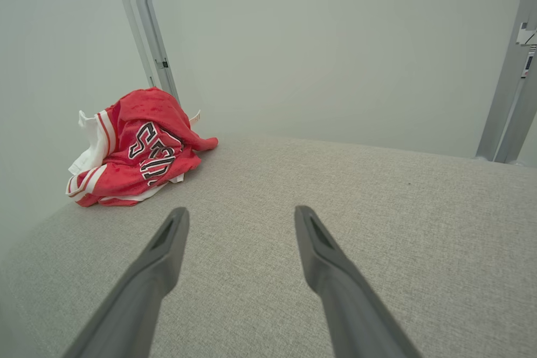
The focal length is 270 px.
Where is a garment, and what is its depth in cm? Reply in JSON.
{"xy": [135, 151], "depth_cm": 39.3}
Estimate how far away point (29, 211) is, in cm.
72.0
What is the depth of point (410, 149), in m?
0.654
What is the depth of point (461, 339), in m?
0.169
